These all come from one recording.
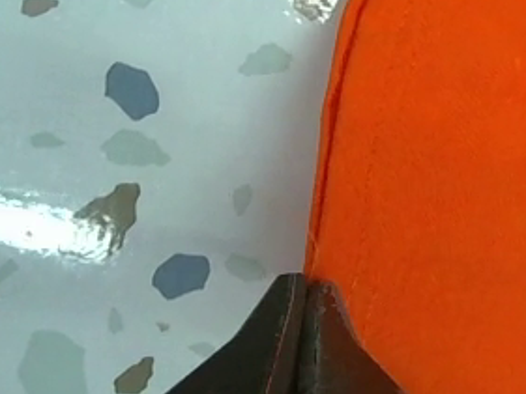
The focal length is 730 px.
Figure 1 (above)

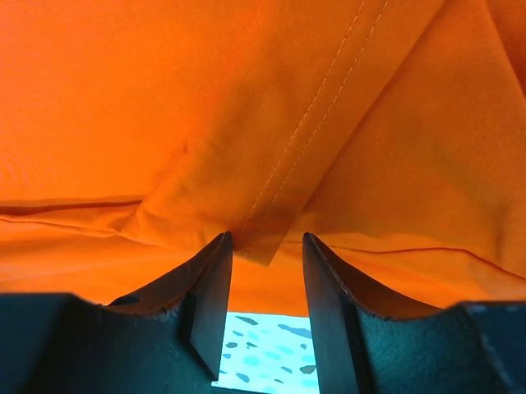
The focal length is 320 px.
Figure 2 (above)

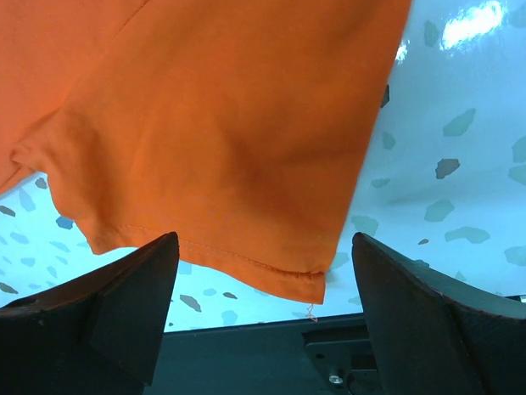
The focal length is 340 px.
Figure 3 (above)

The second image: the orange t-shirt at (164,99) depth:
136 mm
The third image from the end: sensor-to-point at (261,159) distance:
199 mm
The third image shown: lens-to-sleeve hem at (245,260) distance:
198 mm
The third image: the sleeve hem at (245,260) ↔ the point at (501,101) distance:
145 mm
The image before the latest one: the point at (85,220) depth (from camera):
185 mm
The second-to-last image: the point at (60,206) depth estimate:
195 mm
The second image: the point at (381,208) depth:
143 mm
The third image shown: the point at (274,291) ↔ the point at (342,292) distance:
42 mm
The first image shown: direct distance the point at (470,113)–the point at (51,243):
118 mm
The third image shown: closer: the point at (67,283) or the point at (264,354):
the point at (67,283)
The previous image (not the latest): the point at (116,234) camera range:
180 mm
